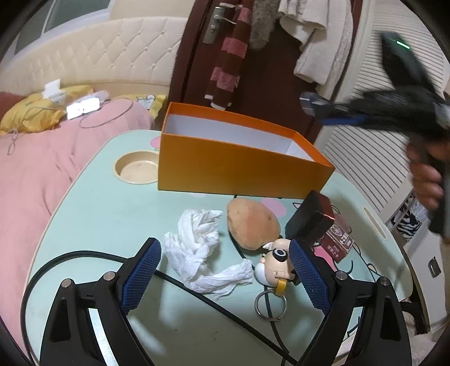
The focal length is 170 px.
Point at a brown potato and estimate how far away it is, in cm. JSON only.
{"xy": [251, 223], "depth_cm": 14.3}
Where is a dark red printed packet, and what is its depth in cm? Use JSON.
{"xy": [339, 242], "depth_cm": 16.6}
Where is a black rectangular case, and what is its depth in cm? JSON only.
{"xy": [309, 222], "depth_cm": 13.9}
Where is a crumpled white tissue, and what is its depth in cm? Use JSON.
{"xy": [202, 253], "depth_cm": 10.6}
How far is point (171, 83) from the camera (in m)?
0.626
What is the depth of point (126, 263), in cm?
7.6
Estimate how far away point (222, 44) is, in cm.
52.8
